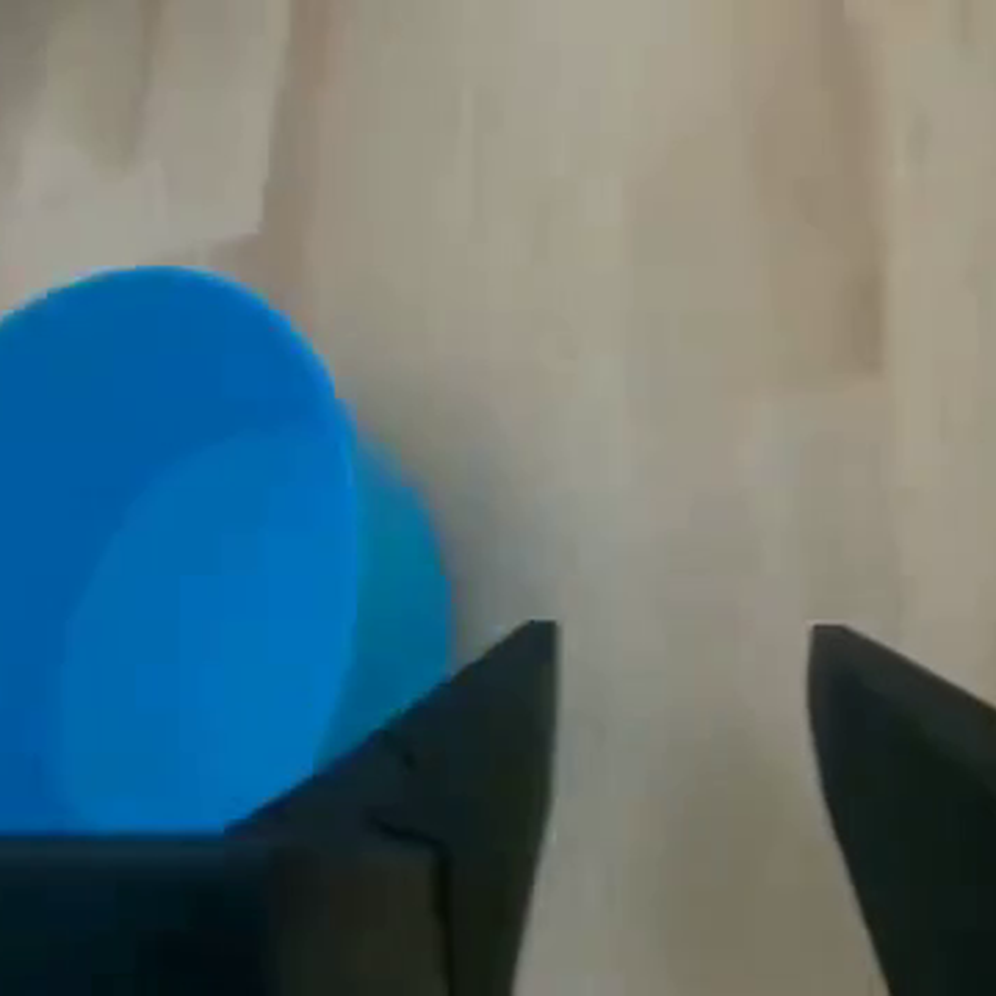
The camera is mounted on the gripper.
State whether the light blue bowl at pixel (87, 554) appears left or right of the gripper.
left
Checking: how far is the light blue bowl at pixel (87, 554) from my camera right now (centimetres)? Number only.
18.7
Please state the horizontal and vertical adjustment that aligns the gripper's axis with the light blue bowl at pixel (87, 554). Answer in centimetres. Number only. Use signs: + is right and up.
[-12.1, -2.0]
